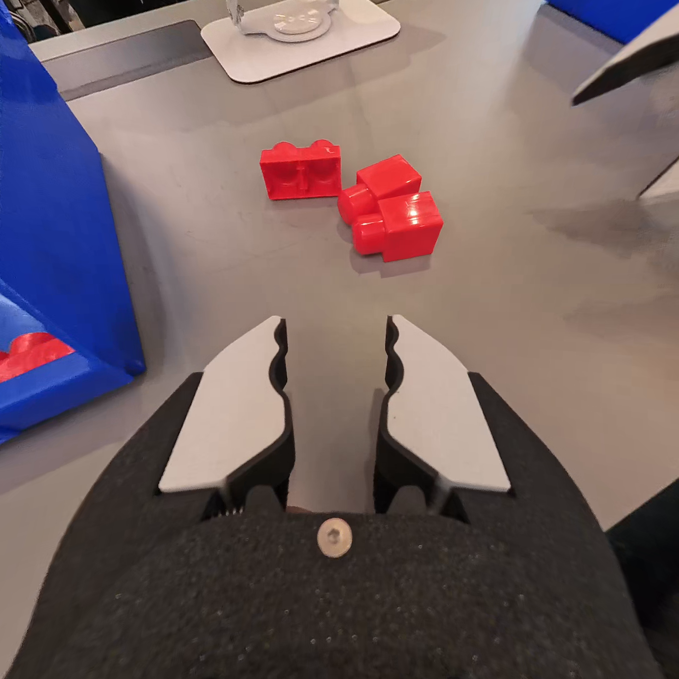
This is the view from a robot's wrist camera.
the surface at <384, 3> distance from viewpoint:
39 centimeters
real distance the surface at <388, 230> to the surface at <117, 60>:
46 centimeters
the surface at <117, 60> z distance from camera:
36 centimeters
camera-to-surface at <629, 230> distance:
22 centimeters
